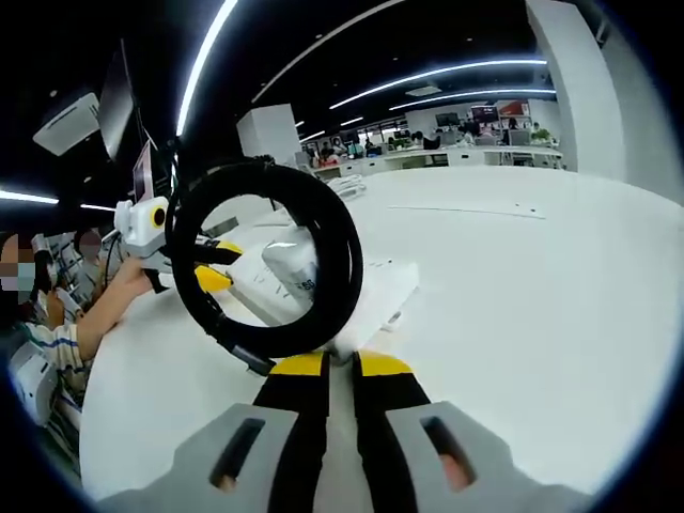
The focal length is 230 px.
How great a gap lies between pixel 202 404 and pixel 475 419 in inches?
6.36

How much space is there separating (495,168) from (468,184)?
11.82 inches

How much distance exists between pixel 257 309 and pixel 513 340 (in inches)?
7.75

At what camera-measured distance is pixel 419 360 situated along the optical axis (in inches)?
4.45

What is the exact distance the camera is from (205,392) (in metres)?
0.12

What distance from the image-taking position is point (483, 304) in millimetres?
134

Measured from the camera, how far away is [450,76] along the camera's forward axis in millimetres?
3425

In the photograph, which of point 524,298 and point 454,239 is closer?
point 524,298

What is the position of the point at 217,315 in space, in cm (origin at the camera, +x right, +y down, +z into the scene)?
(-6.0, 2.9, 9.6)

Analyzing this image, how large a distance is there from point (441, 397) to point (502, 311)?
7.5 cm

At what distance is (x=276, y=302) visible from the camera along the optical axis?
0.532 ft

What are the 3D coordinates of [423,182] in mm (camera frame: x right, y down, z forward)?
(224, -200, 562)

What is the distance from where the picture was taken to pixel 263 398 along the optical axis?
2.65 inches

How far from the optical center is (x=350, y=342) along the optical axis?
0.390ft

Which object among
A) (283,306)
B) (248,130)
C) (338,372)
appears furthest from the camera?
(248,130)

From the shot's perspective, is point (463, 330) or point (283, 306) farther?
point (283, 306)

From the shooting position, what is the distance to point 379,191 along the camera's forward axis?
1.853ft

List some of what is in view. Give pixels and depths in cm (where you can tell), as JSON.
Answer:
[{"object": "white charger", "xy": [296, 269], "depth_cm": 9.9}, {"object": "red signs", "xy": [511, 108]}]
